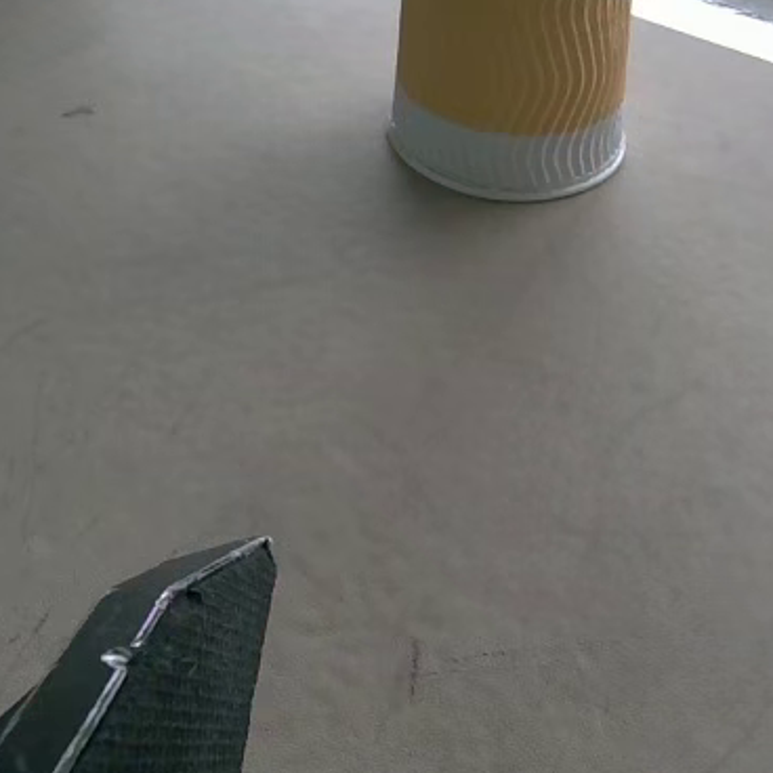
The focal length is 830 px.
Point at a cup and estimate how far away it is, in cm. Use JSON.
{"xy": [509, 70], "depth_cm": 21.5}
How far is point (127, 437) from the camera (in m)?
0.169
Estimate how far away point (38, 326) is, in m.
0.189
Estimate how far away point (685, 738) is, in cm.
13.5
